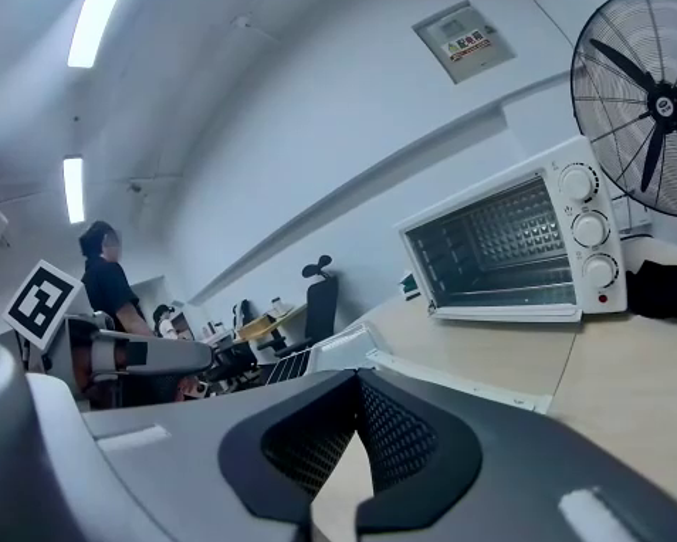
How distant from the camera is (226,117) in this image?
1.903 meters

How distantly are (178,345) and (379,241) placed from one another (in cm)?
150.7

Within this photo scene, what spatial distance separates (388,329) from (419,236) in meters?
0.293

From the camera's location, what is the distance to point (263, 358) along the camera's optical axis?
8.749 feet

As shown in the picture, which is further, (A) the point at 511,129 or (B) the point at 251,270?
(B) the point at 251,270

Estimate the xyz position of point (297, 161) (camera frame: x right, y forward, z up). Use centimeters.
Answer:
(-33.7, 159.0, 86.5)

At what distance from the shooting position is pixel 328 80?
127.1 centimetres

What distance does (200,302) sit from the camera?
3.436 meters

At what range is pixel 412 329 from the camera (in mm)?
535

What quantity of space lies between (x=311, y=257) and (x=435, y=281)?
1.512 m

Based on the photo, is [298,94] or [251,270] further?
[251,270]

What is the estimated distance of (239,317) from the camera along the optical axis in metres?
2.666

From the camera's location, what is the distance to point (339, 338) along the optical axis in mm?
707

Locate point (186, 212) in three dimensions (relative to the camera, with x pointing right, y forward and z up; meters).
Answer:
(-2.197, 2.751, 0.829)

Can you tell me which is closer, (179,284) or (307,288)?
(307,288)

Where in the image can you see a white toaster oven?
(515,244)

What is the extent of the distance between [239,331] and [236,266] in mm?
910

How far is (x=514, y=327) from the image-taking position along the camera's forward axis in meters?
0.314
